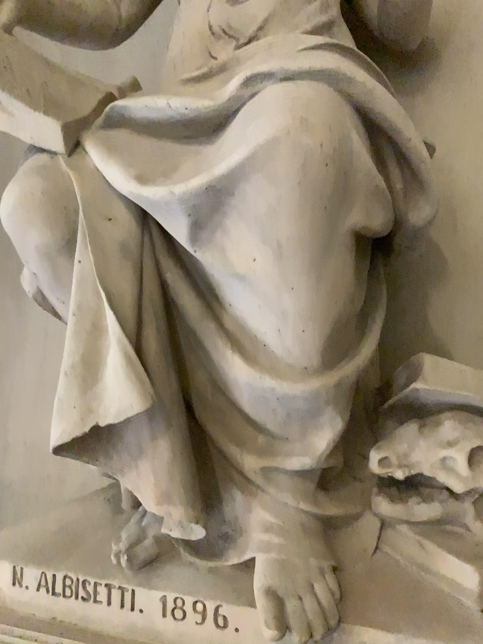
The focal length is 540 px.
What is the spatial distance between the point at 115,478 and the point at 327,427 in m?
0.57

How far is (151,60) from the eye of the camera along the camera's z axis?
2.09 m

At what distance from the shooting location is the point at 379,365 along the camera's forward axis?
2.12 meters

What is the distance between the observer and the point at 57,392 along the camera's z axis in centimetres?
120

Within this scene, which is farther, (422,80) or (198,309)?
(422,80)

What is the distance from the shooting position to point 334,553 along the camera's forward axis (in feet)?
4.39

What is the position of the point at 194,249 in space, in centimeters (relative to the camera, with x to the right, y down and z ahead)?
(-10, -15, 115)

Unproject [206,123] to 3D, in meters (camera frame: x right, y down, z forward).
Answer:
(-0.08, -0.45, 1.23)

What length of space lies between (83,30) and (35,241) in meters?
0.99

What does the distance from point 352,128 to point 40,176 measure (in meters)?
0.72

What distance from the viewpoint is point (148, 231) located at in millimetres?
1265

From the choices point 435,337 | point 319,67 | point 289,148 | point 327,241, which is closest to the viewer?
point 289,148

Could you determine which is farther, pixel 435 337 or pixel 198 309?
pixel 435 337

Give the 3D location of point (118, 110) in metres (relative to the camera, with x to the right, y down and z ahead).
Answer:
(-0.31, -0.52, 1.35)

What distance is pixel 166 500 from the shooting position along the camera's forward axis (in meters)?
1.20

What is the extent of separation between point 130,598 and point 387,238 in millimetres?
1143

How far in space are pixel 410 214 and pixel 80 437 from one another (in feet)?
3.20

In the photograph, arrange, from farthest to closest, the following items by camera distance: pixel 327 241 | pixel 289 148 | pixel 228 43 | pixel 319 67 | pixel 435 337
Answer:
pixel 435 337 → pixel 228 43 → pixel 319 67 → pixel 327 241 → pixel 289 148

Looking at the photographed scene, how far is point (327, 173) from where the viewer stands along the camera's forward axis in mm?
1043

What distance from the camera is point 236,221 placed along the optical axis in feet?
3.51

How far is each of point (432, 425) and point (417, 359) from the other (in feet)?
0.55

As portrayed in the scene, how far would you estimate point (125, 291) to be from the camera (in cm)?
120

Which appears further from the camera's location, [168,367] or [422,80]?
[422,80]
